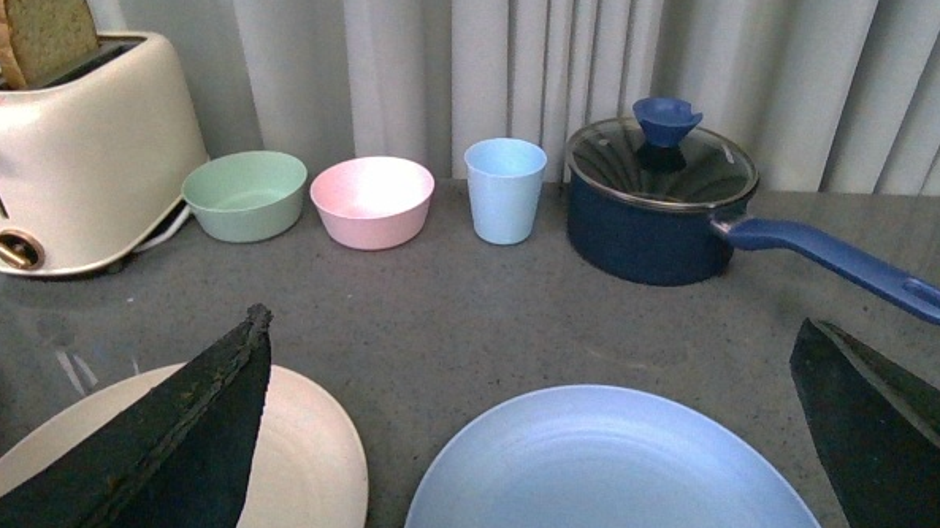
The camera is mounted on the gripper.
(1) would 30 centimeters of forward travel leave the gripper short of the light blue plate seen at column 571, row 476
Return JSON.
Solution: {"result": false}
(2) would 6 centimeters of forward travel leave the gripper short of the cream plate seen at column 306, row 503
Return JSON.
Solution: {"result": true}
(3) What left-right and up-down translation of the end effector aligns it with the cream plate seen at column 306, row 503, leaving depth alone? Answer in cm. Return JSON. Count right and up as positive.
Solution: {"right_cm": -10.4, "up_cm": -26.1}
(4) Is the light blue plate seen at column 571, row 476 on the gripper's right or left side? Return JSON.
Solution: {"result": "right"}
